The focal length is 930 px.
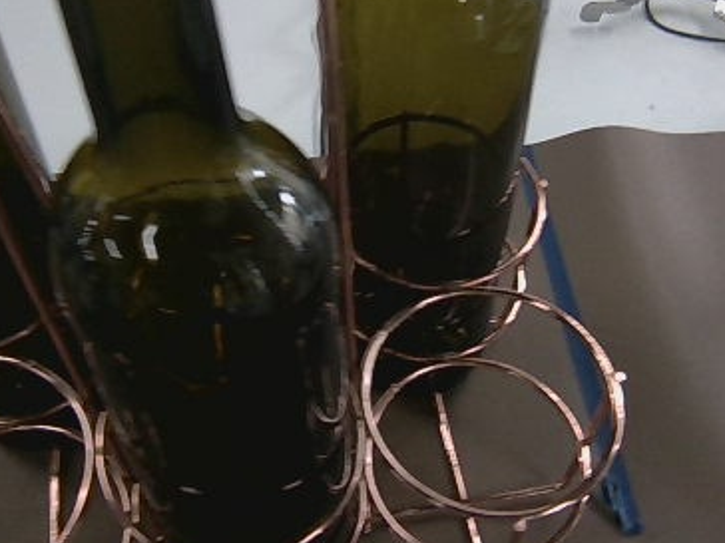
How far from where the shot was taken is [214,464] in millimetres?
255

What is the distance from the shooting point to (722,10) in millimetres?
730

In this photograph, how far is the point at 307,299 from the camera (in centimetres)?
21.9

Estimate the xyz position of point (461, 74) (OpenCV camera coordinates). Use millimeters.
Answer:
(30, -60, 279)

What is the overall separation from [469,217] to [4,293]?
16.7 centimetres

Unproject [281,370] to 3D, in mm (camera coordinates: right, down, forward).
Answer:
(-20, 25, 231)

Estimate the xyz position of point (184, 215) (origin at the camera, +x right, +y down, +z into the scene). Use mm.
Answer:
(-38, -12, 197)

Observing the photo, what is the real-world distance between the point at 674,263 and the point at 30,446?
1.063ft

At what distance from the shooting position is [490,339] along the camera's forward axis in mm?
437

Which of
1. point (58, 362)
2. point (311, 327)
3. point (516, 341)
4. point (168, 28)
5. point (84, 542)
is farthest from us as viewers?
point (516, 341)

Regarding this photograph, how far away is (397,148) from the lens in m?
0.305

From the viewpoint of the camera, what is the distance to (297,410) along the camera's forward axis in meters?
0.250

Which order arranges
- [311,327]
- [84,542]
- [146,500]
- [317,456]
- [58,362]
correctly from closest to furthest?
[311,327] < [317,456] < [146,500] < [58,362] < [84,542]

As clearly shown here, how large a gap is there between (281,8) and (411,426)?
0.443 meters

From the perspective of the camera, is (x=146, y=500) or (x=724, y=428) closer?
(x=146, y=500)

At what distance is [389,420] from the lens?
0.427 meters

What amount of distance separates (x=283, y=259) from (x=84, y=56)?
0.061 metres

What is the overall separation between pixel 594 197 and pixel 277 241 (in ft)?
1.072

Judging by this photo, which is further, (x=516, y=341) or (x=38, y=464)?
(x=516, y=341)

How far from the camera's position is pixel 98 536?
39.6 centimetres

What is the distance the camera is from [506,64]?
0.922ft

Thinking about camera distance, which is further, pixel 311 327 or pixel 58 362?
pixel 58 362

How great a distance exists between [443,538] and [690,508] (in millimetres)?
109
